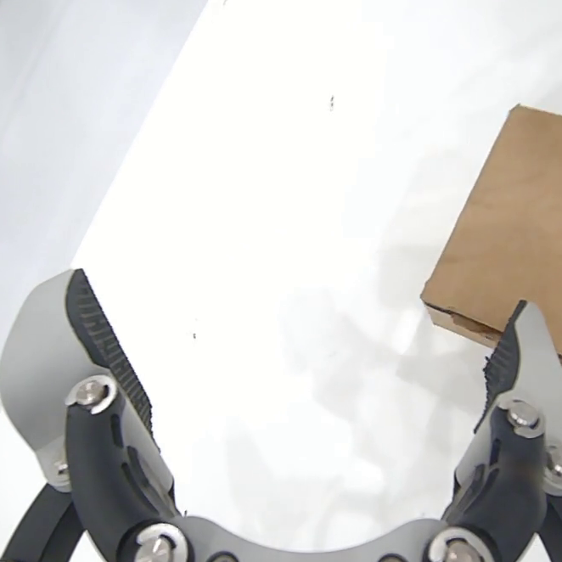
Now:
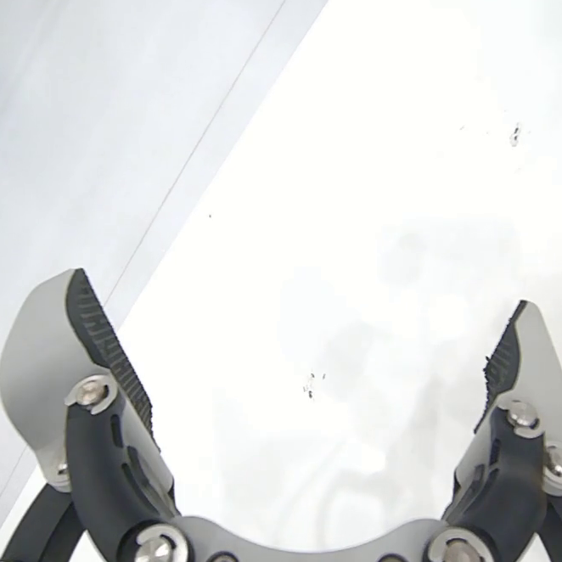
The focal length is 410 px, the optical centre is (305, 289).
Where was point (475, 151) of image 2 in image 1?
[303, 119]
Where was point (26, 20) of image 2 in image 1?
out of view
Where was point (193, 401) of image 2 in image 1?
hidden
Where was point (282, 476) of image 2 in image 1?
[176, 408]
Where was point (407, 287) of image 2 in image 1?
[260, 233]
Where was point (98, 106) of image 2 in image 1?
[68, 162]
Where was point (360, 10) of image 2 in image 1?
[216, 29]
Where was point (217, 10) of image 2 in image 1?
[170, 64]
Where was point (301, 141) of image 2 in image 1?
[178, 134]
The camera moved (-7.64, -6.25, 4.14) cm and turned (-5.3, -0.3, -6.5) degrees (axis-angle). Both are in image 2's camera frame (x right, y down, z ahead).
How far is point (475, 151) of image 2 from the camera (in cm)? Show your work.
Same point in image 1: (303, 119)
Lens distortion: small
Without the rotation = (303, 119) rotated by (5.3, 0.3, 6.5) degrees = (327, 74)
Disparity in x = 327 - 475 = -148 px
Pixels from centre = 327 - 305 = 22 px
Depth = (focal length * move right - pixels from centre * move ahead) / disparity = (410 * (-7.64) - 22 * 4.14) / (-148) = (-3132.4 - 91.08) / (-148) = -3223.48 / (-148) = 21.8 cm
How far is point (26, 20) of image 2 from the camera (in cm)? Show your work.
Same point in image 1: out of view, so can't triangulate
Depth by eye ~ 145.2 cm
